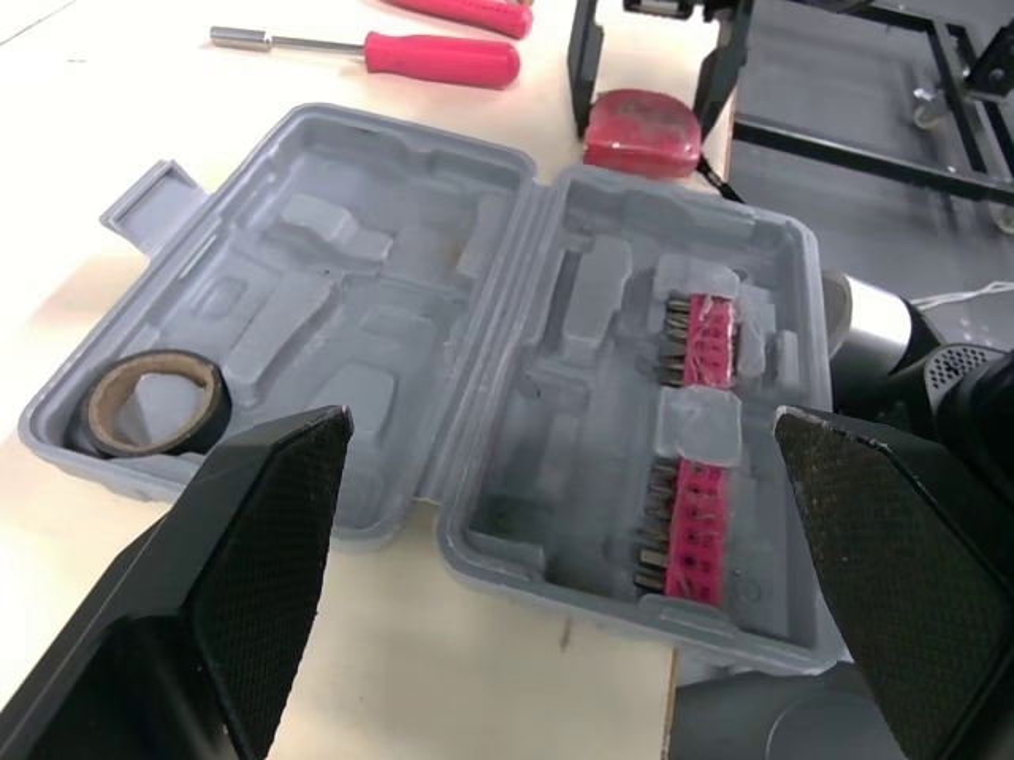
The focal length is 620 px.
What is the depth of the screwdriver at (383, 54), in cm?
36.4
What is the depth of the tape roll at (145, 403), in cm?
19.0
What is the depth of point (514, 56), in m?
0.351
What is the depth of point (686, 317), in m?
0.245
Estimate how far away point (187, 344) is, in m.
0.220
